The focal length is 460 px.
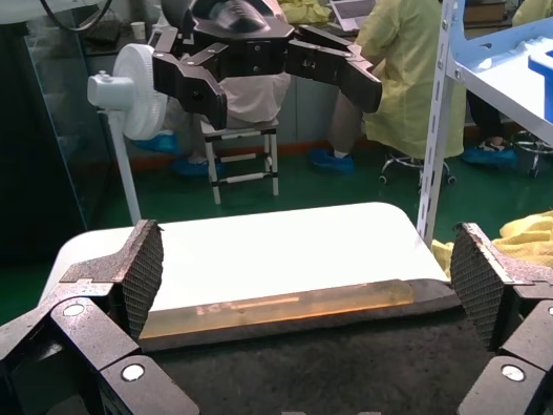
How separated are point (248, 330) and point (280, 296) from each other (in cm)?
7.7

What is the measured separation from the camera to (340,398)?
0.47 meters

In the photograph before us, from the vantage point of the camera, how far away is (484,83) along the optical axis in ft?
1.68

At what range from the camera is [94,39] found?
2.39 metres

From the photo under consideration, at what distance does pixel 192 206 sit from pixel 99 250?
5.497 ft

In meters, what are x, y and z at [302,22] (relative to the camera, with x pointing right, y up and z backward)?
(0.146, 1.023, -2.533)

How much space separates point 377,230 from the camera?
0.76 meters

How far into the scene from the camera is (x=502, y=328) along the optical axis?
0.394ft

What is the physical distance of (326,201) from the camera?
7.869 ft

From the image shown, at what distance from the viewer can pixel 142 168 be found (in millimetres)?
2716

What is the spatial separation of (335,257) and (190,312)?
23.3cm

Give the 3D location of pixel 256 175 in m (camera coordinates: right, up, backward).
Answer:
(-0.105, 0.167, -2.442)

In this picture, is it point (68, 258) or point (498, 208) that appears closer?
point (68, 258)

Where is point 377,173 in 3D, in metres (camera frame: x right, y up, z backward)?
(0.578, 0.192, -2.620)

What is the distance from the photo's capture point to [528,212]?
2.20 metres

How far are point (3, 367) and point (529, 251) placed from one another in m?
0.72

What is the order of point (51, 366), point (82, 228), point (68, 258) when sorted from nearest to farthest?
point (51, 366) < point (68, 258) < point (82, 228)

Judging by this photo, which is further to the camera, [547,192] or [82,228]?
[547,192]

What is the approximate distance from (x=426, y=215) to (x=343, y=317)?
0.28 metres

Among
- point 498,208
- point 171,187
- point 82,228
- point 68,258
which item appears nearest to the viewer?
point 68,258

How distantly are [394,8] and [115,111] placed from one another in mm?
1264

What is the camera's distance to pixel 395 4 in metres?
1.99

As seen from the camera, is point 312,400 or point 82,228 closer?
point 312,400
